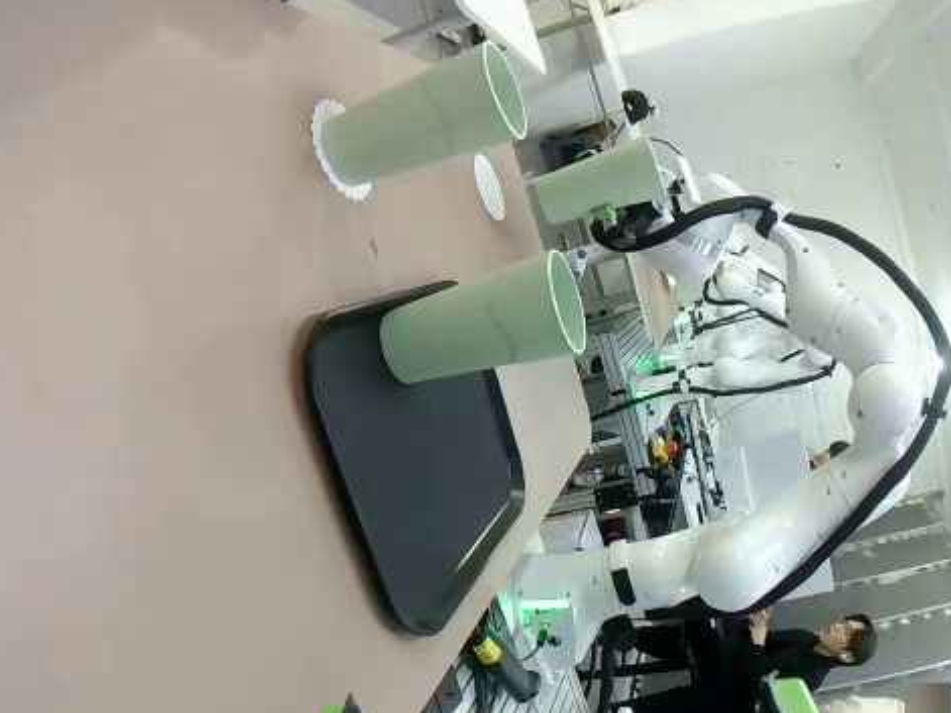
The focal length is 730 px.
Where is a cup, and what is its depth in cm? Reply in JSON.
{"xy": [511, 316], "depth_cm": 55.2}
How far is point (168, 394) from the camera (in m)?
0.36
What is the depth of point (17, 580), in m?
0.25
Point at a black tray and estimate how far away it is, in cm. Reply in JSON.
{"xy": [425, 461], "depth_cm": 63.3}
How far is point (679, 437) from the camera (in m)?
2.82
